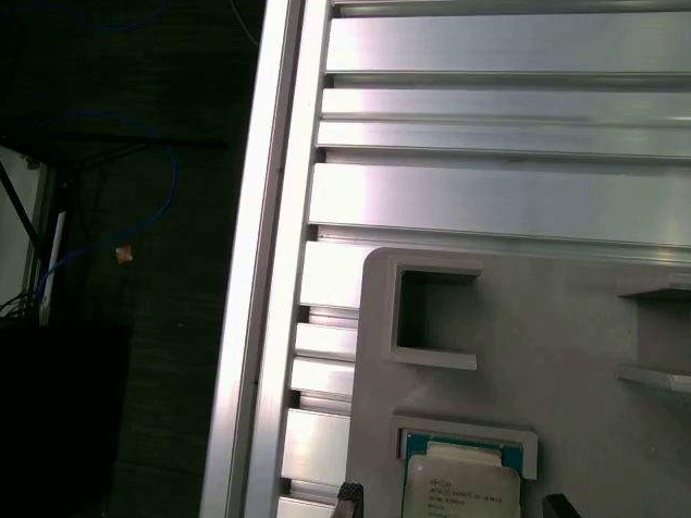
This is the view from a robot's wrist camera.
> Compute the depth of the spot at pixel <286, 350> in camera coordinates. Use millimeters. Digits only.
199
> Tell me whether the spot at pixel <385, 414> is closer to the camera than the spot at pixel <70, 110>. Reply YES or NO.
YES
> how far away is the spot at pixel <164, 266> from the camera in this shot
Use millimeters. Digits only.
1043
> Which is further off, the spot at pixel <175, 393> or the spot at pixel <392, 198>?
spot at pixel <175, 393>
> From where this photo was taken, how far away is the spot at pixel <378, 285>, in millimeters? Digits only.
187
